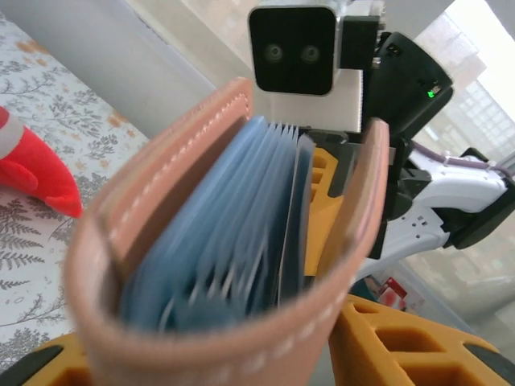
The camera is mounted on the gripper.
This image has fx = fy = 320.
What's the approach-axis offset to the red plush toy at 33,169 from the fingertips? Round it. Around 0.26 meters forward.
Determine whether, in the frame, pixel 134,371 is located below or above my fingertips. In the frame, pixel 134,371 is below the fingertips.
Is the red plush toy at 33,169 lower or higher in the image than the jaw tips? The red plush toy at 33,169 is higher in the image.
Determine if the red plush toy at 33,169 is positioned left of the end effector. yep
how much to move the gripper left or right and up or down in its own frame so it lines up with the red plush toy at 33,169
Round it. You'd move 0.25 meters left and 0.05 meters down.
